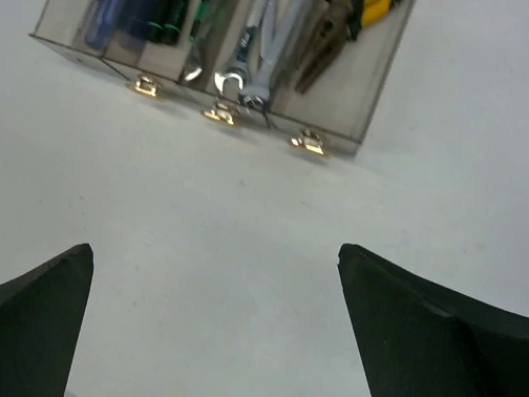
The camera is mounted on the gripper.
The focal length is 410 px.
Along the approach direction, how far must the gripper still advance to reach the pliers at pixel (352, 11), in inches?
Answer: 10.7 inches
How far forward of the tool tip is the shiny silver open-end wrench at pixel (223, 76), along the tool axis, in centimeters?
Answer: 26.3 centimeters
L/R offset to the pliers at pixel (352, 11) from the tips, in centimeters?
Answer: right 11.9 centimeters
